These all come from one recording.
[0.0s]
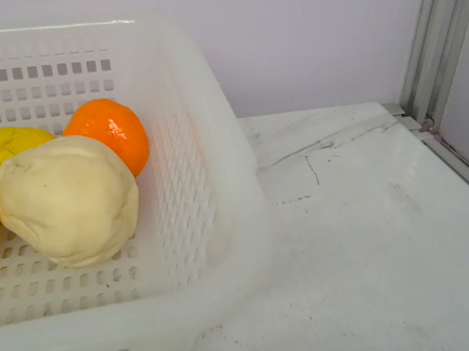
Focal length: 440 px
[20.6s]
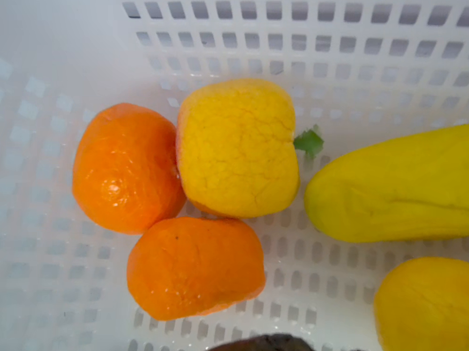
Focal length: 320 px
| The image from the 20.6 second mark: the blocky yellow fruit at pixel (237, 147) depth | 0.129 m |
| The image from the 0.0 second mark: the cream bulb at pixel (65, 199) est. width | 0.070 m |
